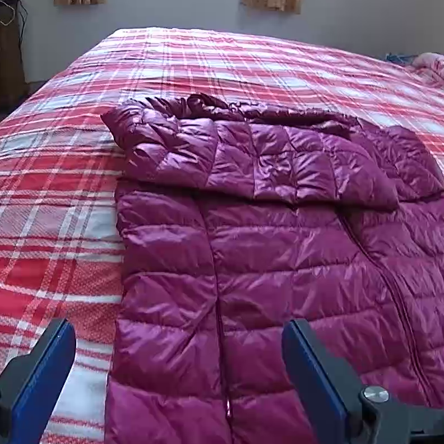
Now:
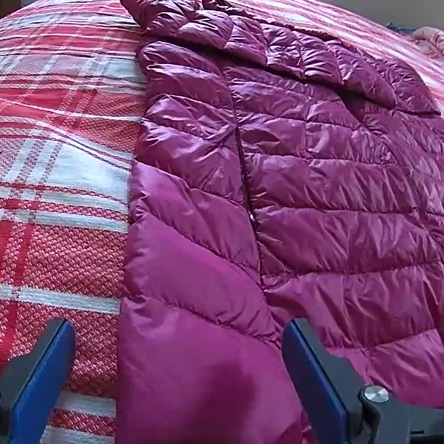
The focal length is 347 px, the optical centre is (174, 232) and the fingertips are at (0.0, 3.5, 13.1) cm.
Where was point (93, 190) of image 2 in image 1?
[72, 417]
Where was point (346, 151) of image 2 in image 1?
[336, 303]
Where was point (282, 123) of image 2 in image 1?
[267, 284]
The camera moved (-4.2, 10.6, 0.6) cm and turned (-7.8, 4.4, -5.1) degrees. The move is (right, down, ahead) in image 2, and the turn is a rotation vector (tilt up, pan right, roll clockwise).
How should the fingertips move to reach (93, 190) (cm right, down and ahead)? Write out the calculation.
Same point in image 1: (72, 417)
Lens distortion: too large to triangulate
Estimated depth ~ 19.2 cm
Right of the camera = (x - centre x) * depth / focal length = (93 - 174) * 19.2 / 347 = -4.5 cm
Down from the camera = (y - centre y) * depth / focal length = (190 - 232) * 19.2 / 347 = -2.3 cm
From the fingertips = (right, down, depth) - fingertips = (-4.5, -2.3, 19.2) - (0.0, 3.5, 13.1) = (-4.5, -5.8, 6.1) cm
If I closed now, would that point be between the fingertips? no
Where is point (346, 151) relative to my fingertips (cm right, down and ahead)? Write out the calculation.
Same point in image 1: (336, 303)
Lens distortion: too large to triangulate
Estimated depth ~ 27.8 cm
Right of the camera ~ 15.5 cm
Down from the camera ~ -7.3 cm
From the fingertips = (right, down, depth) - fingertips = (15.5, -7.3, 27.8) - (0.0, 3.5, 13.1) = (15.5, -10.8, 14.7) cm
If I closed now, would that point be between the fingertips? no
